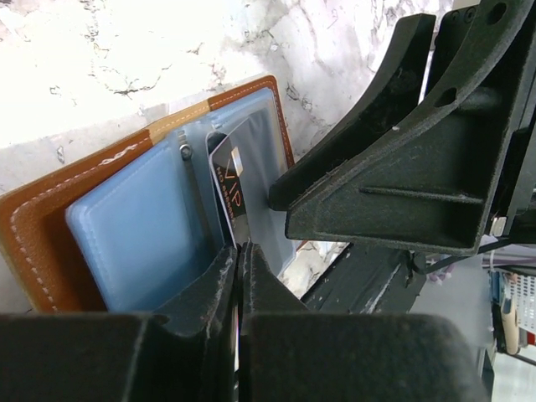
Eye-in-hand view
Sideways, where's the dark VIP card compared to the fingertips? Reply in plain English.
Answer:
Probably 7mm left.
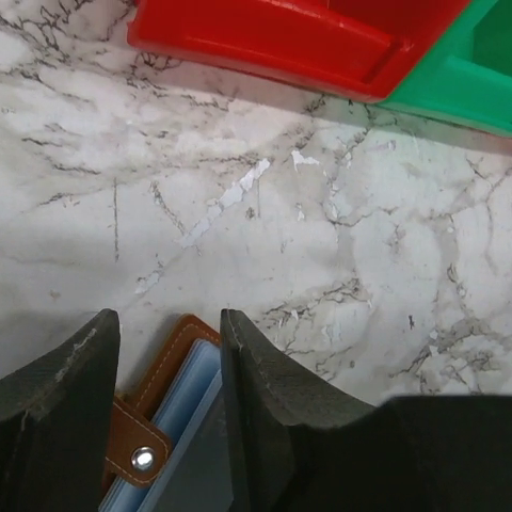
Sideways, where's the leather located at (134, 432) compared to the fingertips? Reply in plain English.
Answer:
Probably 15mm left.
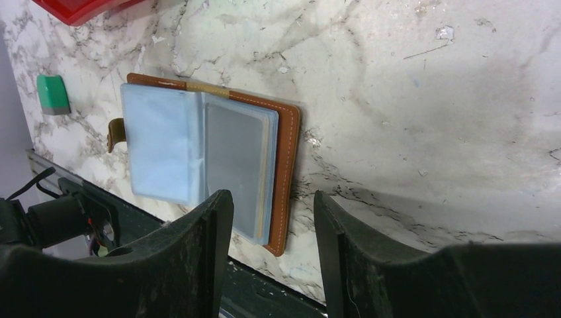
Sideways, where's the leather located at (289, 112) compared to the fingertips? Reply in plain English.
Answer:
Probably 9mm right.
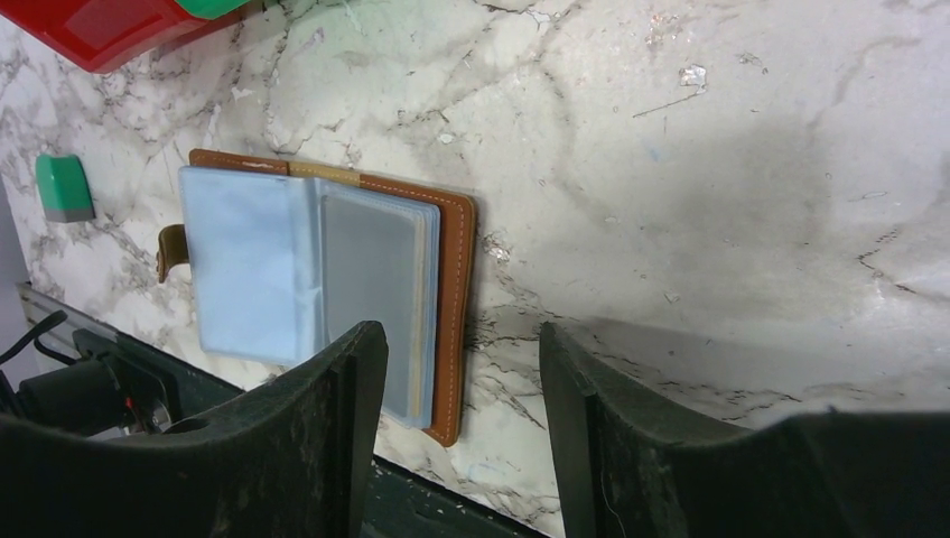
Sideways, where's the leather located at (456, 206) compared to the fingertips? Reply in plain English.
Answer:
Probably 2mm left.
